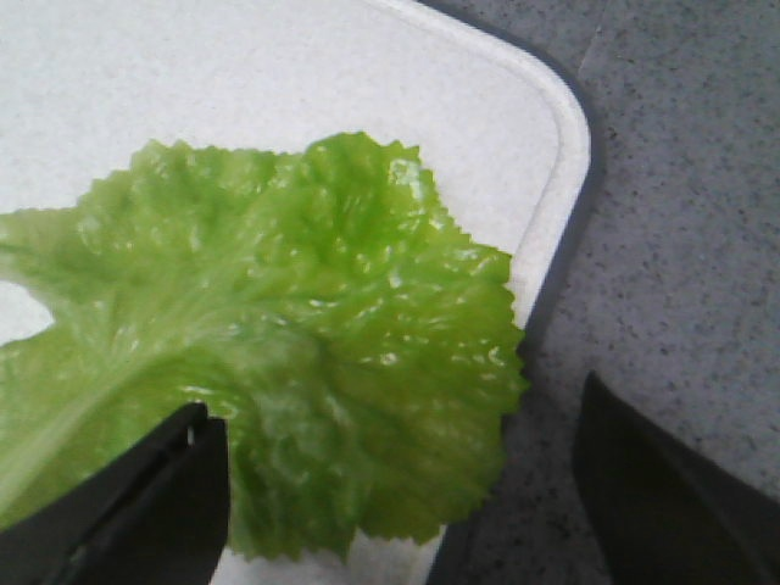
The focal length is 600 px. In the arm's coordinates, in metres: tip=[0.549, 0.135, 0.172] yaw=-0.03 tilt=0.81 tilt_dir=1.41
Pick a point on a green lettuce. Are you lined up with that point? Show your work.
Green lettuce: pixel (305, 293)
Where the gripper would land if lowered straight down: (393, 454)
Error right in the image ≈ -0.020 m
Error up in the image ≈ 0.037 m
Image right, in the arm's axes = (cos(yaw), sin(yaw)) = (cos(-0.03), sin(-0.03)) = (1.000, -0.030)
Image up, in the arm's axes = (-sin(yaw), cos(yaw)) = (0.030, 1.000)
Move = error right × image right + error up × image up = -0.020 × (1.000, -0.030) + 0.037 × (0.030, 1.000) = (-0.019, 0.038) m
New position = tip + move = (0.549, 0.135) + (-0.019, 0.038) = (0.530, 0.173) m
Length of the move = √((-0.019)² + 0.038²) = 0.042 m
Lined up (within 0.02 m)? 0.042 ≥ 0.02, so no
